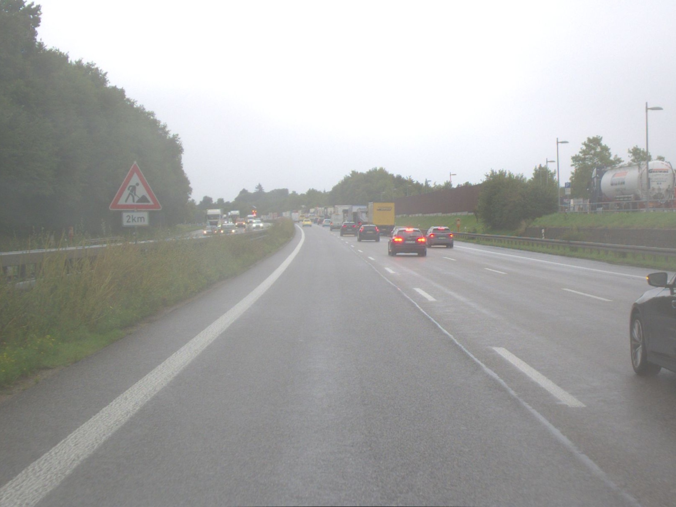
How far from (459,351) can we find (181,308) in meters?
10.0

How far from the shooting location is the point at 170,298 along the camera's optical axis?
1020 inches

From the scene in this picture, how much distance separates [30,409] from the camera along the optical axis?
11825 mm

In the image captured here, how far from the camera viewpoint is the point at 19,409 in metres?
12.0

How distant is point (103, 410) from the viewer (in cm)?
1193

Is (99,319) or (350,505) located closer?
(350,505)

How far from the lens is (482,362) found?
1650 cm

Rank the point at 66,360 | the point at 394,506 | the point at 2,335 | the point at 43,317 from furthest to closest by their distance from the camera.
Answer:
the point at 43,317
the point at 66,360
the point at 2,335
the point at 394,506

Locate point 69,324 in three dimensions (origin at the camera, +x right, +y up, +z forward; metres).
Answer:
(-3.45, -0.91, 18.60)

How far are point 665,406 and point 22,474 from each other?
592cm

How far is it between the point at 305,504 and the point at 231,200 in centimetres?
2443

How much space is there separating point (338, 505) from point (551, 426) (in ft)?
11.6

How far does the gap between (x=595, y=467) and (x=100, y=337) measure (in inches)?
432

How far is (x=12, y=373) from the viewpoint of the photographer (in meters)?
13.7

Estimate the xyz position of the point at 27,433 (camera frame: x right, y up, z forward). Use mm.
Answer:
(-2285, -1316, 10663)

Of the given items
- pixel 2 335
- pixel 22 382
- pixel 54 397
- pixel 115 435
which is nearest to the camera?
pixel 115 435

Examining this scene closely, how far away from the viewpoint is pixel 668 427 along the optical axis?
440 inches

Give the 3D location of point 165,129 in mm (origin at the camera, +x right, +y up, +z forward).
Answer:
(-3823, 2742, 32131)

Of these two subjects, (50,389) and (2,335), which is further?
(2,335)

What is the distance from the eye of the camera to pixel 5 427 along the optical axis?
36.2 feet

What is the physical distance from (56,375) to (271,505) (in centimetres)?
751

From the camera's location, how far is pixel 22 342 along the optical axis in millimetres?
15658

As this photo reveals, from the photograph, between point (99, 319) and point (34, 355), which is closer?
point (34, 355)
